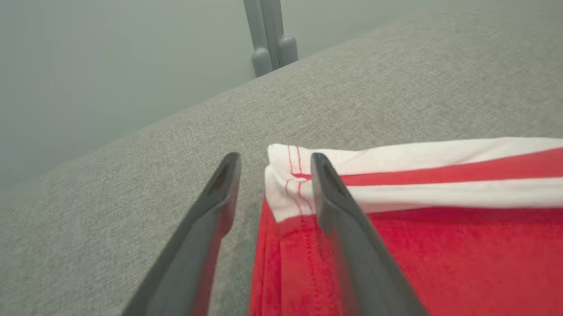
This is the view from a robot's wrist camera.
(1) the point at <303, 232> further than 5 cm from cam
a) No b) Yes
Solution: b
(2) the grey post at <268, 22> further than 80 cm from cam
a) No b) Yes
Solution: a
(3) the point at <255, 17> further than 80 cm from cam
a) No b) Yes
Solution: a
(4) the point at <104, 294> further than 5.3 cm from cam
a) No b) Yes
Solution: b
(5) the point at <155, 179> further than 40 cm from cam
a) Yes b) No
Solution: b
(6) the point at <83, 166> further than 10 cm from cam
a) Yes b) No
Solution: a
